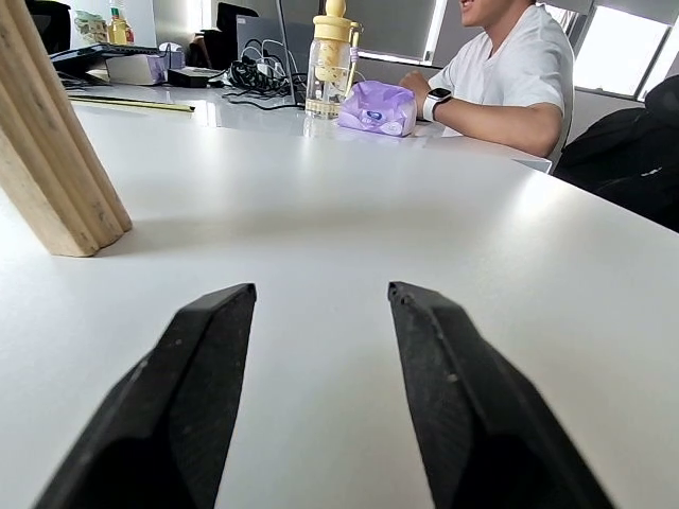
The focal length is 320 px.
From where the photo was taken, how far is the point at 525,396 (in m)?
0.059

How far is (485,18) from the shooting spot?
0.800 m

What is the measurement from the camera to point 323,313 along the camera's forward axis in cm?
16.2

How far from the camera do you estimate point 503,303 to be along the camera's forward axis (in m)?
0.194

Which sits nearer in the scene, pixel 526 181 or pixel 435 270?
pixel 435 270

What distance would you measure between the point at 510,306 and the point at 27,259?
275 millimetres

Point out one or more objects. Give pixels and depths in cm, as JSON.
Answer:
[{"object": "bottle", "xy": [328, 54], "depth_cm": 62.2}]

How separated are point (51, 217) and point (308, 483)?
18.3cm

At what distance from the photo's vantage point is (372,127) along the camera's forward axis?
26.65 inches

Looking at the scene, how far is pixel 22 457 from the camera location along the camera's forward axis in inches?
3.81

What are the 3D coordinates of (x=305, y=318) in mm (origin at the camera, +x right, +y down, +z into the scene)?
(-14, 22, 156)

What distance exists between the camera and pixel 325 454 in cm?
10.5

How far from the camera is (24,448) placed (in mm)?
99

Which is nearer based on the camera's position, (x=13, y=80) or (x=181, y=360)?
(x=181, y=360)

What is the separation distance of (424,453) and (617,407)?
12.5cm

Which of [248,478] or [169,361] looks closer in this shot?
[169,361]

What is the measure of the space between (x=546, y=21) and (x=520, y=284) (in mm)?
878

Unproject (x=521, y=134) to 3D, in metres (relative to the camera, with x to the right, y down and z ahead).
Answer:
(0.402, -0.299, 0.694)
